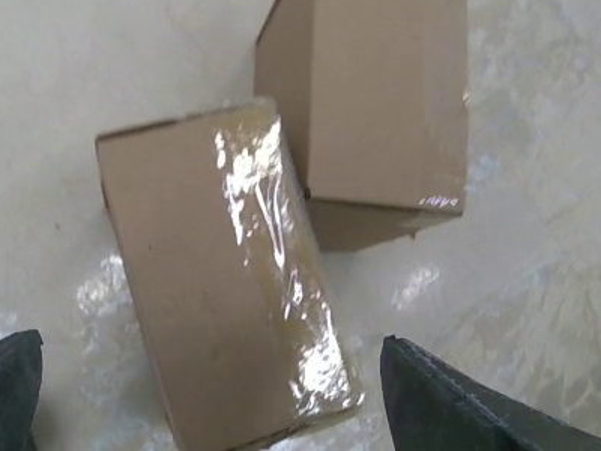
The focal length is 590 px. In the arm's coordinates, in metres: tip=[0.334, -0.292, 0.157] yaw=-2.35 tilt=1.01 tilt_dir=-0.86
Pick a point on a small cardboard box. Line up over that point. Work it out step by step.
Small cardboard box: at (361, 44)
Where the gripper would land: (199, 348)
Gap right in the picture ≈ 0.057 m
Gap up in the picture ≈ 0.109 m
Picture right, in the arm's axes = (cos(yaw), sin(yaw)) = (cos(-2.35), sin(-2.35)) = (-0.703, -0.711)
Picture up, in the arm's axes = (-sin(yaw), cos(yaw)) = (0.711, -0.703)
Move = gap right · picture right + gap up · picture up = 0.057 · (-0.703, -0.711) + 0.109 · (0.711, -0.703) = (0.037, -0.117) m
Target = tip + move = (0.334, -0.292) + (0.037, -0.117) = (0.371, -0.409) m
Length of the move = √(0.037² + (-0.117)²) = 0.123 m
Lined up before the move (within 0.02 m)? 0.123 ≥ 0.02, so no
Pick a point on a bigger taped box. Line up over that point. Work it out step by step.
Bigger taped box: at (205, 200)
Where the gripper would land: (199, 348)
Gap right in the picture ≈ 0.002 m
Gap up in the picture ≈ 0.048 m
Picture right, in the arm's axes = (cos(yaw), sin(yaw)) = (cos(-2.35), sin(-2.35)) = (-0.703, -0.711)
Picture up, in the arm's axes = (-sin(yaw), cos(yaw)) = (0.711, -0.703)
Move = gap right · picture right + gap up · picture up = 0.002 · (-0.703, -0.711) + 0.048 · (0.711, -0.703) = (0.033, -0.035) m
Target = tip + move = (0.334, -0.292) + (0.033, -0.035) = (0.367, -0.327) m
Length of the move = √(0.033² + (-0.035)²) = 0.048 m
Lined up before the move (within 0.02 m)? 0.048 ≥ 0.02, so no
